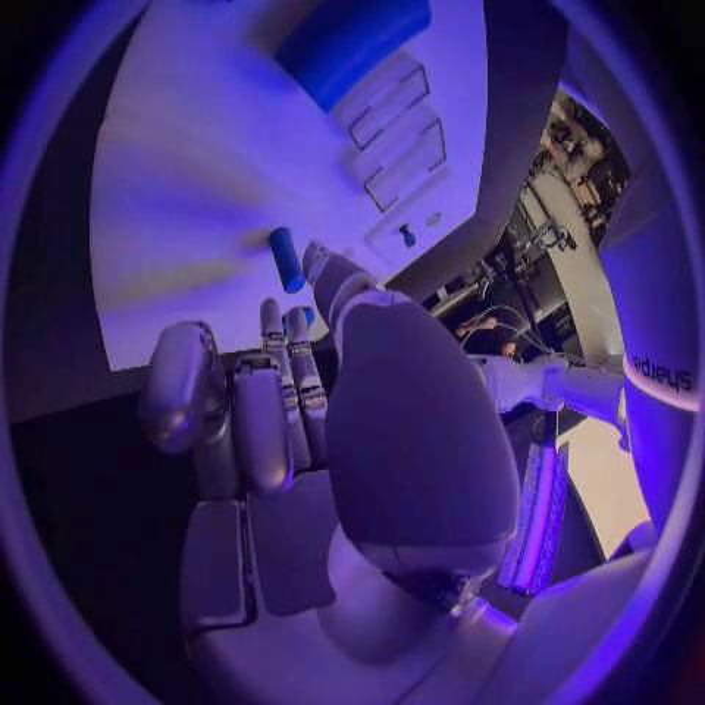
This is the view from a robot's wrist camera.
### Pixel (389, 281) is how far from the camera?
35.2 centimetres

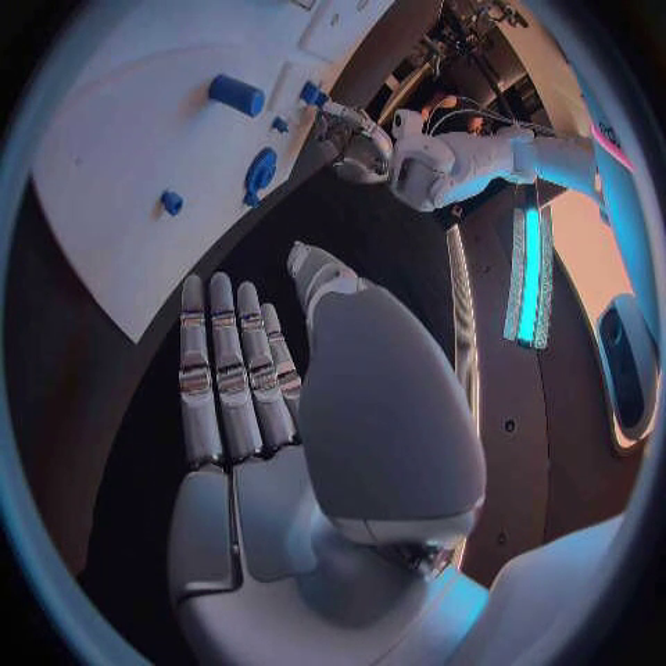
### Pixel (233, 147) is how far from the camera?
14.5 centimetres

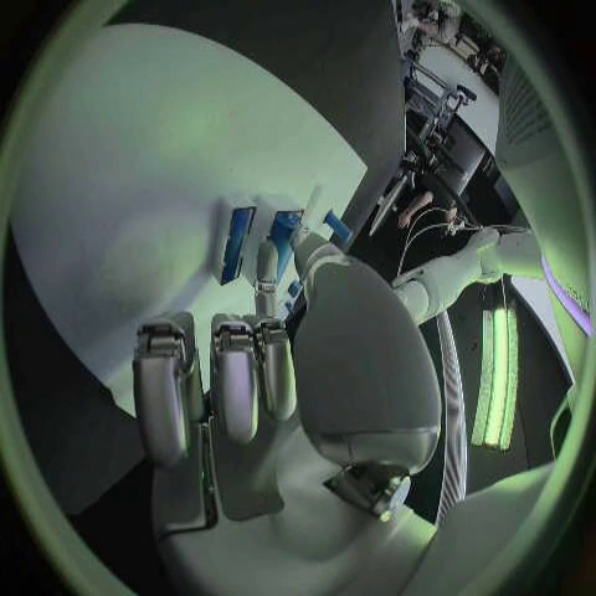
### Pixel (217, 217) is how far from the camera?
10.1 centimetres

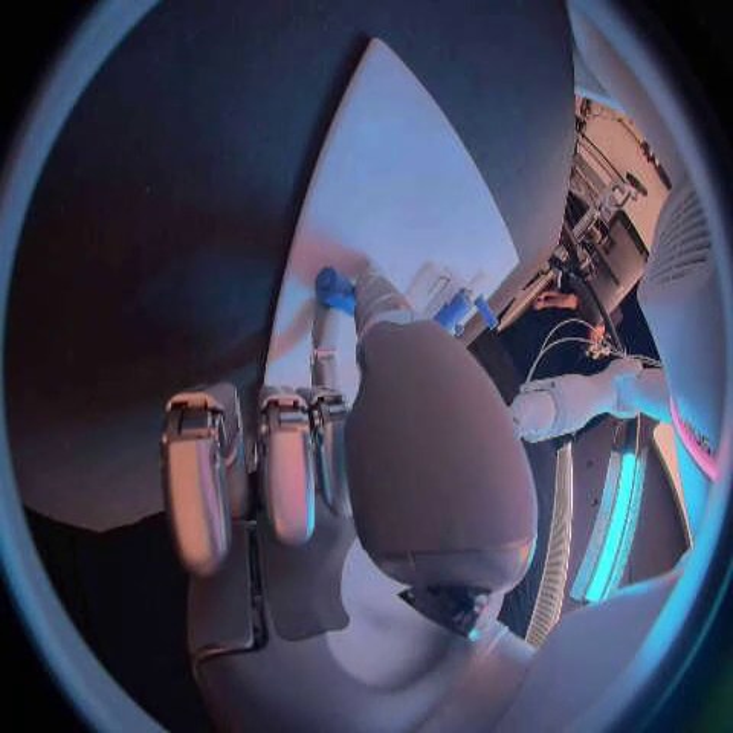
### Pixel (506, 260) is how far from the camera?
25.3 centimetres

